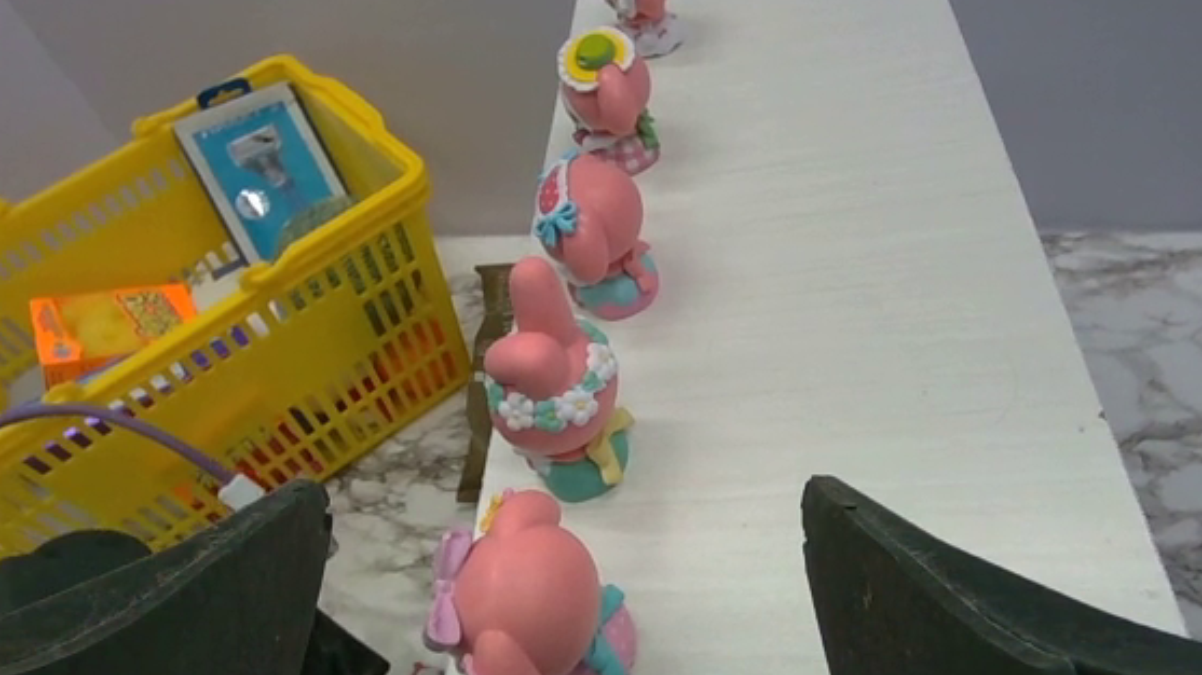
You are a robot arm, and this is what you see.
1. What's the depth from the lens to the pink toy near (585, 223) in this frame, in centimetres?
29.1 cm
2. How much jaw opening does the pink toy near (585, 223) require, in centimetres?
3.5 cm
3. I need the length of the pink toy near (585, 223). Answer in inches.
2.4 in
